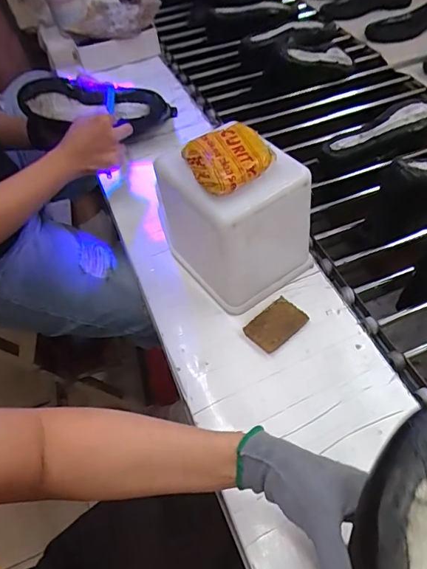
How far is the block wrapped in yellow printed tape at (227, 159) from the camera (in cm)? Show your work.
Edges: (195, 179), (263, 139)
Real size ≈ 8.6 cm
Size in pixels = √((263 - 195)² + (179 - 139)²) = 79 px
Focal length ≈ 450 px
Distance from the camera = focal length × real size / size in pixels = 450 × 8.6 / 79 = 49.0 cm
